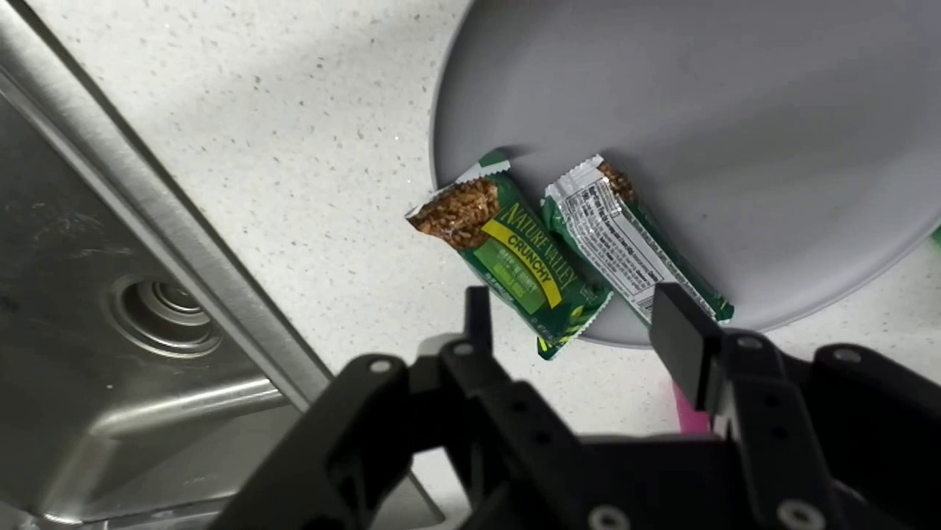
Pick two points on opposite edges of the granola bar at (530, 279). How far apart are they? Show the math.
Actual size ≈ 10.8 cm
Edge pixels: (451, 184), (576, 335)
Size in the image = √((576 − 451)² + (335 − 184)²) = 196 px
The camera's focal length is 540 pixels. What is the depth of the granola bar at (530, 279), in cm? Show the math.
Distance from the camera = focal length × actual size / size in the image = 540 × 10.8 / 196 = 29.8 cm
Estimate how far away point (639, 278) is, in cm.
28.8
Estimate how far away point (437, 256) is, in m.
0.316
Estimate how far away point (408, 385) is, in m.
0.119
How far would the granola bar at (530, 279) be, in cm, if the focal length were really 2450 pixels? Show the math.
Distance from the camera = focal length × actual size / size in the image = 2450 × 10.8 / 196 = 135.0 cm
